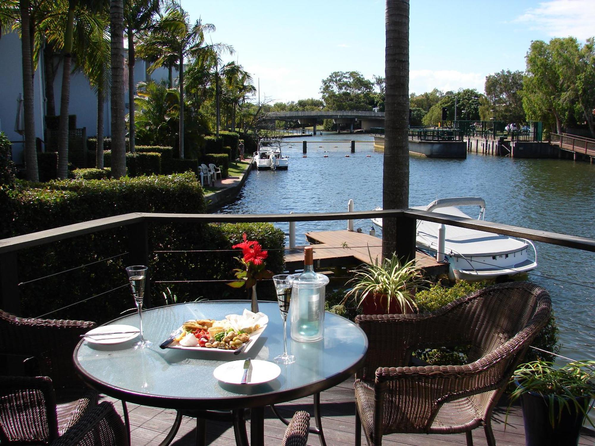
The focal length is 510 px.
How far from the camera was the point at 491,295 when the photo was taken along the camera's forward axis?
2.49 meters

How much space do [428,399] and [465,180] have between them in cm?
3678

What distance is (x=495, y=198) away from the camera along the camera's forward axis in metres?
27.6

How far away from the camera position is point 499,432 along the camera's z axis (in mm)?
2652

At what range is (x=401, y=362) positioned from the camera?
8.39 feet

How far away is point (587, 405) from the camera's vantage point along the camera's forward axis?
2.19 m

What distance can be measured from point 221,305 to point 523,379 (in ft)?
4.89

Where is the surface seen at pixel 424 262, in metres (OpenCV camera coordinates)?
(2.65, 0.84, 10.69)

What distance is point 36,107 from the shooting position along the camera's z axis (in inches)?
683

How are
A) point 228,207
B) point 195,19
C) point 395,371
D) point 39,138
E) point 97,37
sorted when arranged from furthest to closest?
point 195,19, point 228,207, point 39,138, point 97,37, point 395,371

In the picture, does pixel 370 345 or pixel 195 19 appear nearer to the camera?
pixel 370 345

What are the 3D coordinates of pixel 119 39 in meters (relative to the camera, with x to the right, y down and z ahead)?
(-3.61, -3.73, 10.38)

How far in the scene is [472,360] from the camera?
8.29ft

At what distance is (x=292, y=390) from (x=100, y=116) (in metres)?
16.6

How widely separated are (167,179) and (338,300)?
3668mm

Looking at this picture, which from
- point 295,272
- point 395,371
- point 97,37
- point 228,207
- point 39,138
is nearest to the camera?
point 395,371

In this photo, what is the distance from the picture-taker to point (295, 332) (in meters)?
2.11

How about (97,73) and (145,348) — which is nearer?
(145,348)

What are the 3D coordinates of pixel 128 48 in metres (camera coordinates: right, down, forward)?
(-7.15, -7.38, 21.62)

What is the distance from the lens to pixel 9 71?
1666cm

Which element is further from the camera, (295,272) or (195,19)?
(195,19)

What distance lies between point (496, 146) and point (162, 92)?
43.2m

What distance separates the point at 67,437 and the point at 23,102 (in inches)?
534
